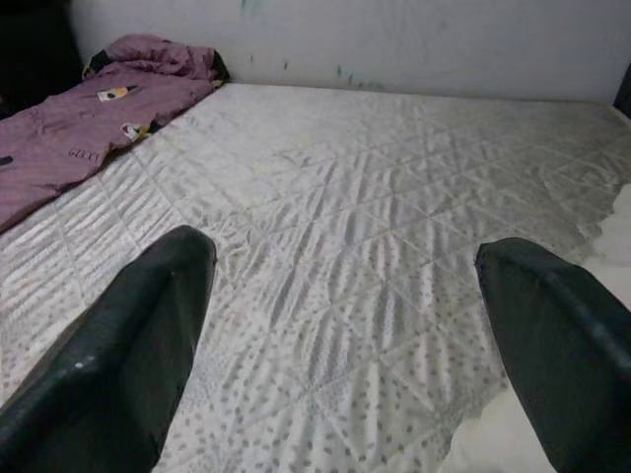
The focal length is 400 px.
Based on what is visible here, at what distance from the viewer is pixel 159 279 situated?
70mm

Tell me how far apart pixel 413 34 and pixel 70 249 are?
3.622 ft

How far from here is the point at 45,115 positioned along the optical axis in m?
1.085

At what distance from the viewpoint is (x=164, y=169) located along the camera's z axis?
0.886 m

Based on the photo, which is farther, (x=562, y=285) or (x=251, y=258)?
(x=251, y=258)

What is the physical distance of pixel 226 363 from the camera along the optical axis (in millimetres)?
477

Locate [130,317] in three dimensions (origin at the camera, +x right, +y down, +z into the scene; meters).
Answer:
(-0.028, 0.013, 0.061)

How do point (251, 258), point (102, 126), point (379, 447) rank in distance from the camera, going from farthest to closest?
point (102, 126)
point (251, 258)
point (379, 447)

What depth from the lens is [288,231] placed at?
691mm

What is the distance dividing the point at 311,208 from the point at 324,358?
331mm

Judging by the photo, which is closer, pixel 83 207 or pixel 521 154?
pixel 83 207

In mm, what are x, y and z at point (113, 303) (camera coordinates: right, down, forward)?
(-32, 11, 64)

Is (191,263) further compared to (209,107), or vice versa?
(209,107)

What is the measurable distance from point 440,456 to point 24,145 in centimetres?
107.7

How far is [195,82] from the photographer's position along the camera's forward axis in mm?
1288

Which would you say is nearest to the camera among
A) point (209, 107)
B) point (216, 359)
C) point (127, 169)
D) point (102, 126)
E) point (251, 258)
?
point (216, 359)

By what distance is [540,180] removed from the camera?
83.3 centimetres

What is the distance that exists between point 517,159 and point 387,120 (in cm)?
35.3

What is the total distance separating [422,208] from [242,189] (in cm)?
35.5

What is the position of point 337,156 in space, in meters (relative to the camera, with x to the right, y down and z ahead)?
(0.052, -0.180, 0.924)

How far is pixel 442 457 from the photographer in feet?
1.283

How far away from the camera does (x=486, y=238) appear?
0.675 m

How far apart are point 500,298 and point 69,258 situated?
0.710m
